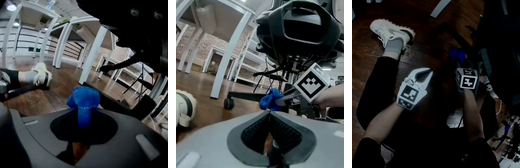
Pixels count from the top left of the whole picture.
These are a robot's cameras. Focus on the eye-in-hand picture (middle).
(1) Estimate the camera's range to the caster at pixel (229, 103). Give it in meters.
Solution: 0.393 meters
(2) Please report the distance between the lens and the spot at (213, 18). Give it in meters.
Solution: 0.536 meters
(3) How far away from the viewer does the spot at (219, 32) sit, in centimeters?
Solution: 84.1 centimeters
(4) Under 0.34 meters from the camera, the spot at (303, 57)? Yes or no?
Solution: yes
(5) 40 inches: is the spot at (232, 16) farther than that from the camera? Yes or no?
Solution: no
